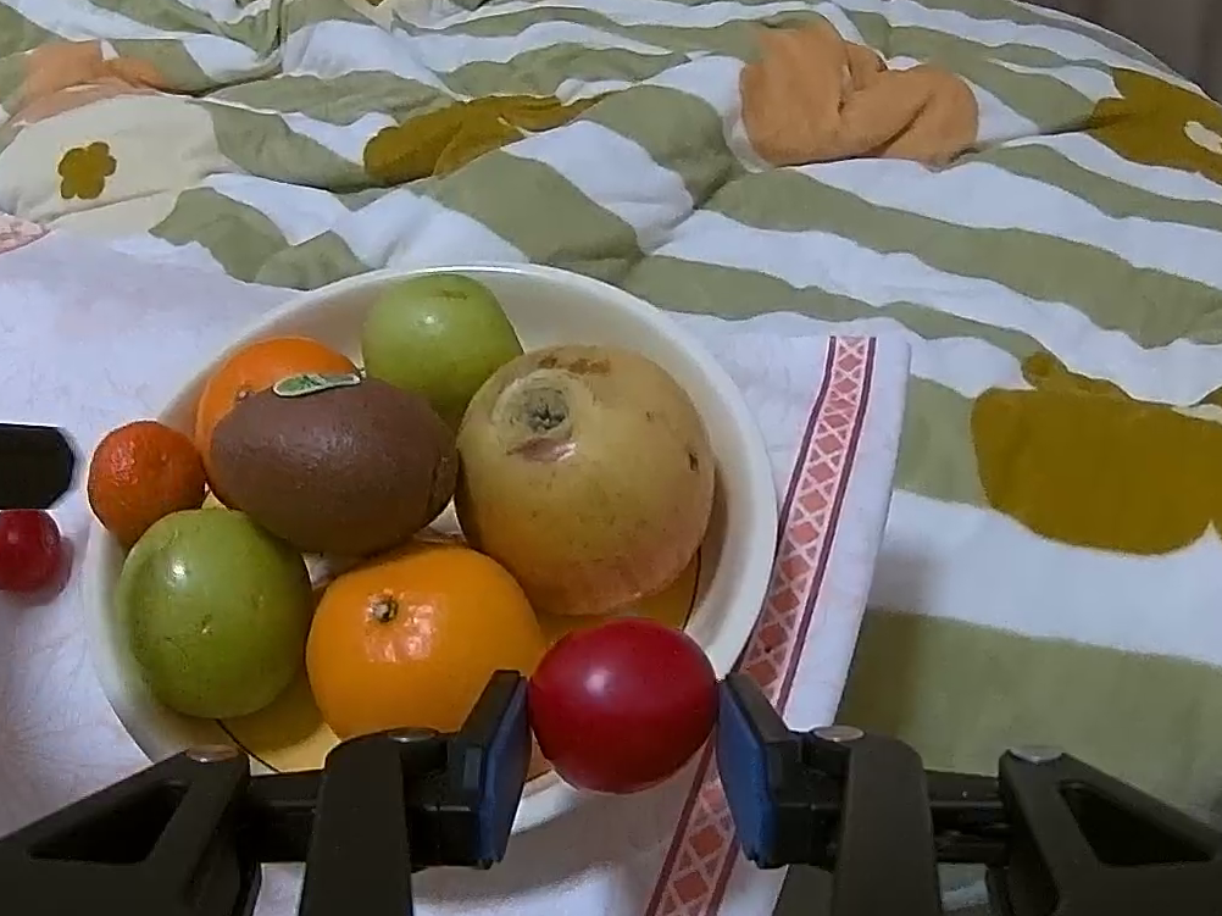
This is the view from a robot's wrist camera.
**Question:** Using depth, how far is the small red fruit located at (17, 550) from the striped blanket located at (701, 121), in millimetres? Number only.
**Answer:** 595

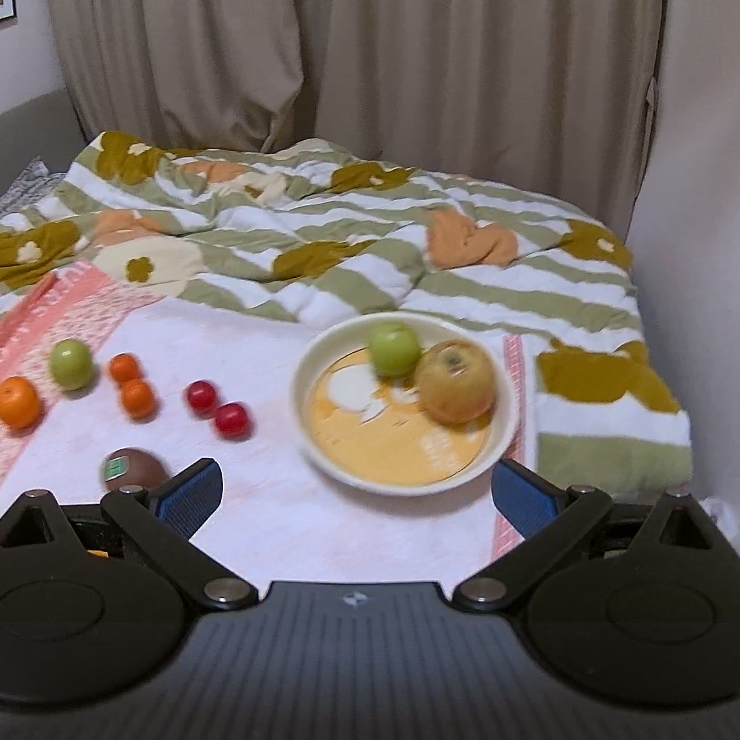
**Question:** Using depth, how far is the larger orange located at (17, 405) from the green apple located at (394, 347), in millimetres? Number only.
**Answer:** 385

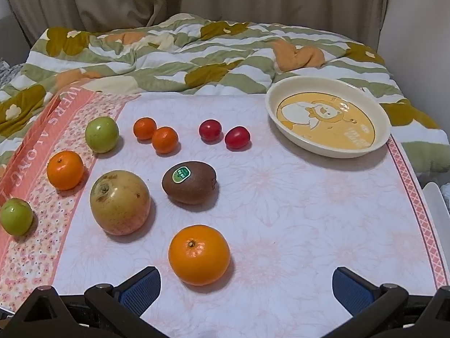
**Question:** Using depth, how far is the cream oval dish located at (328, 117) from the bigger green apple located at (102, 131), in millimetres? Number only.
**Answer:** 346

